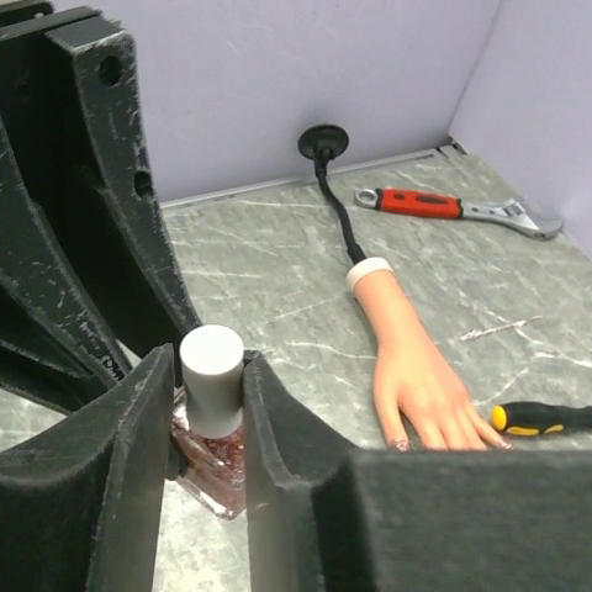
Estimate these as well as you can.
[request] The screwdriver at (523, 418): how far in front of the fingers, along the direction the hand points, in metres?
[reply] 0.137 metres
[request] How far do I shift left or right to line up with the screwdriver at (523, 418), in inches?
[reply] Right 10.5 inches
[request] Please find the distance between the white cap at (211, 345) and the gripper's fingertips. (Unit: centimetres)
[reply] 1.7 centimetres
